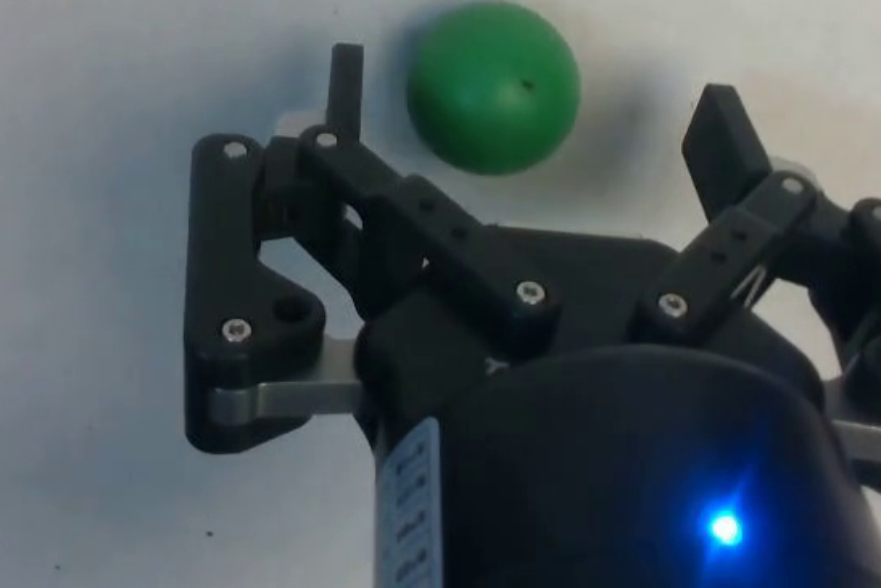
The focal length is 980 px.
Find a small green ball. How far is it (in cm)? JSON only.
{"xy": [495, 73], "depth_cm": 22.7}
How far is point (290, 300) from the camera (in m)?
0.148
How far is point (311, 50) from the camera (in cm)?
26.3
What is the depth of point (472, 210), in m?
0.296
